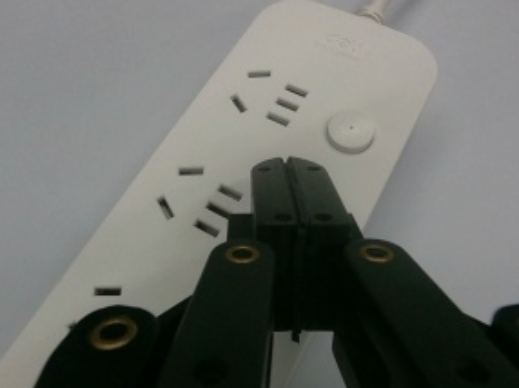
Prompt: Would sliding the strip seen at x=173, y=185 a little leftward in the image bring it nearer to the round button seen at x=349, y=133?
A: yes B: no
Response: B: no

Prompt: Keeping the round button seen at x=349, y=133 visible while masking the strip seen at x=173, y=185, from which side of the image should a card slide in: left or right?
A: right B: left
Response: B: left

